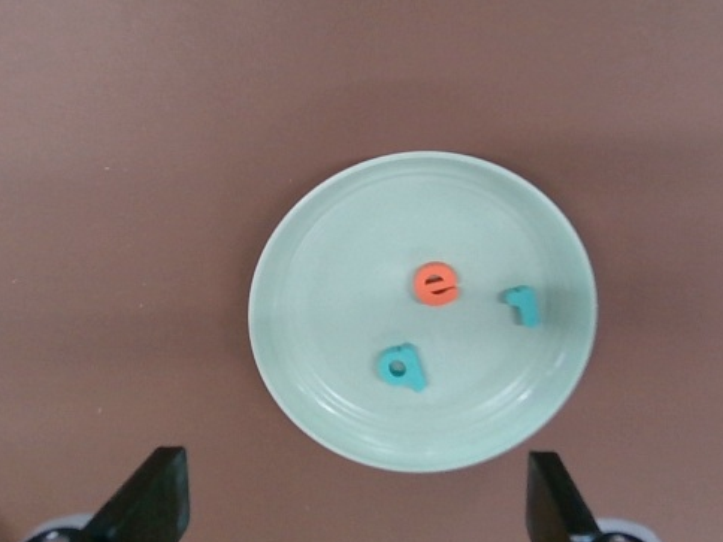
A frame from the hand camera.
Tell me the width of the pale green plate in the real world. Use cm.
19.8
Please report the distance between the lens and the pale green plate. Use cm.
34.6
